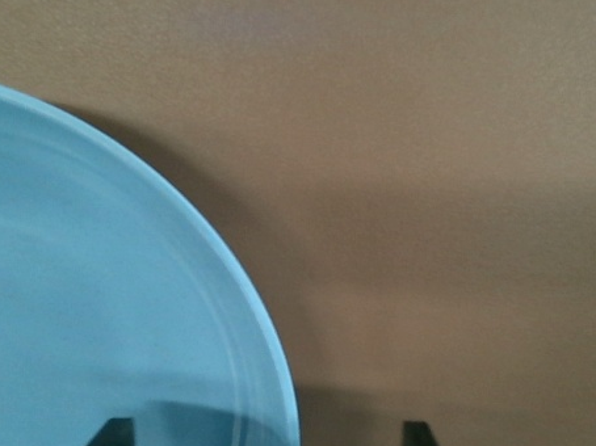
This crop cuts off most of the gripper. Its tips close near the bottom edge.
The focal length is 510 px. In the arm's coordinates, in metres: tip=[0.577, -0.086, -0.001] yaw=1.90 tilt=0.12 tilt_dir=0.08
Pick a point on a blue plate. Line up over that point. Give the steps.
Blue plate: at (62, 297)
Where the gripper would land: (273, 437)
Offset right in the image ≈ -0.062 m
Offset up in the image ≈ 0.049 m
Image right, in the arm's axes = (cos(yaw), sin(yaw)) = (cos(1.90), sin(1.90)) = (-0.323, 0.946)
Image up, in the arm's axes = (-sin(yaw), cos(yaw)) = (-0.946, -0.323)
Move = offset right × image right + offset up × image up = -0.062 × (-0.323, 0.946) + 0.049 × (-0.946, -0.323) = (-0.026, -0.074) m
New position = tip + move = (0.577, -0.086) + (-0.026, -0.074) = (0.551, -0.160) m
Length of the move = √((-0.026)² + (-0.074)²) = 0.078 m
Lined up to begin with (within 0.02 m)? 0.078 ≥ 0.02, so no
